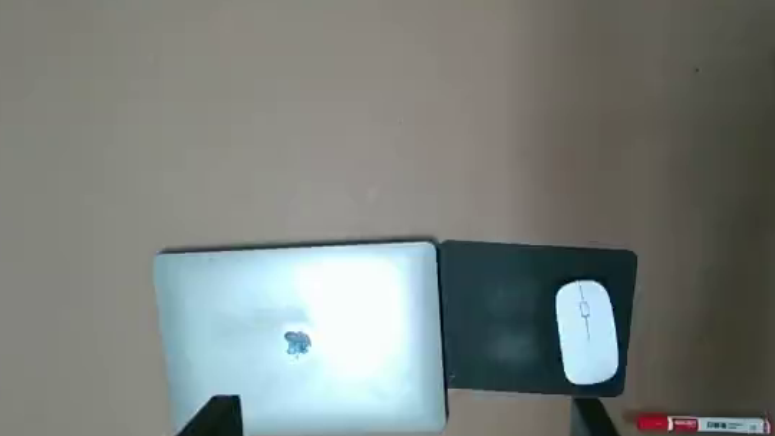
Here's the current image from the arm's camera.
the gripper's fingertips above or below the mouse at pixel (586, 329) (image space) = below
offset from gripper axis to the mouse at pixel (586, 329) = right: 15.0 centimeters, down: 10.8 centimeters
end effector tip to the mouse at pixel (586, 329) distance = 44.6 centimeters
